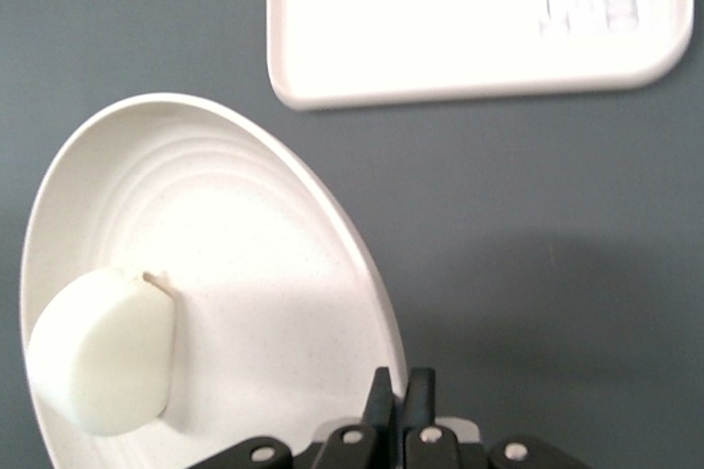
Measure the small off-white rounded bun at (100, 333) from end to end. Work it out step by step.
True size: about 6.1 cm
Opposite edges: (92, 434), (106, 268)
Apparent size = sqrt((106 - 92)^2 + (434 - 268)^2) = 167 px
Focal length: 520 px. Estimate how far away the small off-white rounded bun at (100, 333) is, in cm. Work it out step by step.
Distance from the camera = focal length * true size / apparent size = 520 * 6.1 / 167 = 19.0 cm
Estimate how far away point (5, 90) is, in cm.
57.0
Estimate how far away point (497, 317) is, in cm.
35.2
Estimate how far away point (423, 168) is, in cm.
36.8
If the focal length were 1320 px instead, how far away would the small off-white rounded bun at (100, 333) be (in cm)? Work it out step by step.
Distance from the camera = focal length * true size / apparent size = 1320 * 6.1 / 167 = 48.2 cm
